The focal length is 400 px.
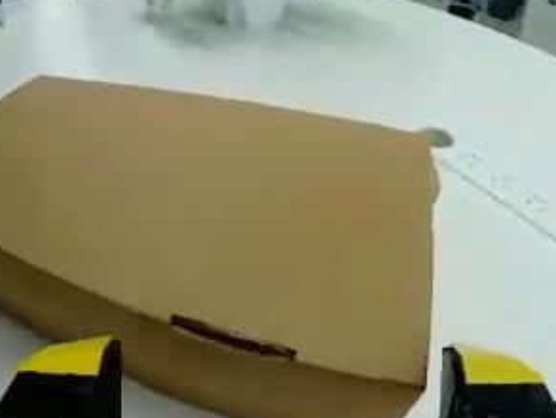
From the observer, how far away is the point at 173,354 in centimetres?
13.7

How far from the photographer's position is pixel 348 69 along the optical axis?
20.53 inches

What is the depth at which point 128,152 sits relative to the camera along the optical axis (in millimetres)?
181

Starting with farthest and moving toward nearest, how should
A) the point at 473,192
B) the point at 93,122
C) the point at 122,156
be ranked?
the point at 473,192
the point at 93,122
the point at 122,156

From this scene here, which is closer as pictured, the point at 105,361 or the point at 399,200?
the point at 105,361

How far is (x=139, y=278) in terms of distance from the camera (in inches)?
5.08

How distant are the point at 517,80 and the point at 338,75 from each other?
1.033 feet

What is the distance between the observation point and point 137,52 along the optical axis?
558mm

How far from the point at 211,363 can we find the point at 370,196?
0.091m

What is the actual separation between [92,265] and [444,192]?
0.283m

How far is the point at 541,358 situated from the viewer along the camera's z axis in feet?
0.656

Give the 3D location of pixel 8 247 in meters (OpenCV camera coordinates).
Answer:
(-0.110, 0.019, 0.138)

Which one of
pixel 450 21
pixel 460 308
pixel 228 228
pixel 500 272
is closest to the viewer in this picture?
pixel 228 228

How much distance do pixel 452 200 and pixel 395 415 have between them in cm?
23.3

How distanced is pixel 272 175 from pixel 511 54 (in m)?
0.732

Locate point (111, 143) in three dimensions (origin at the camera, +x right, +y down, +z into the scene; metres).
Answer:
(-0.084, -0.031, 0.187)

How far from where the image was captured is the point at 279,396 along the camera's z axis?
0.450ft

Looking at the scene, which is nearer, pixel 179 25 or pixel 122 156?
pixel 122 156

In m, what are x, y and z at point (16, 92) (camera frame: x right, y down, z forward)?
(-0.198, -0.082, 0.246)

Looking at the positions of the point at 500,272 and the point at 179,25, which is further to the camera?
the point at 179,25

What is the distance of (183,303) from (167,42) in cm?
57.1

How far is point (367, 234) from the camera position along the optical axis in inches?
5.81

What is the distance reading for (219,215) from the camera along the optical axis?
15.2 centimetres
